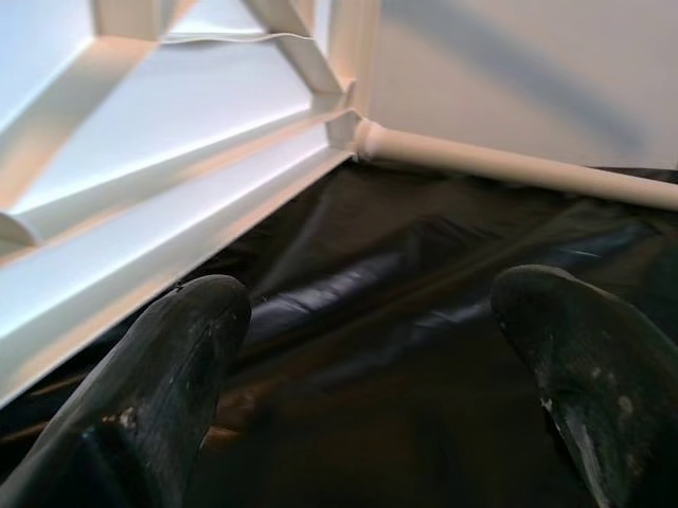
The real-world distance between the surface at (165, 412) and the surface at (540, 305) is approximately 68 mm.
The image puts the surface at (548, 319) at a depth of 80 mm.
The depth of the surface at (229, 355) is 90 mm.
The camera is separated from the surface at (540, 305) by 81 mm.
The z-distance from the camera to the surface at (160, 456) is 62 mm.
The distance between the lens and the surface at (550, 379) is 76 mm.
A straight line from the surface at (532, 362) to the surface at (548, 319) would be 10 mm long.
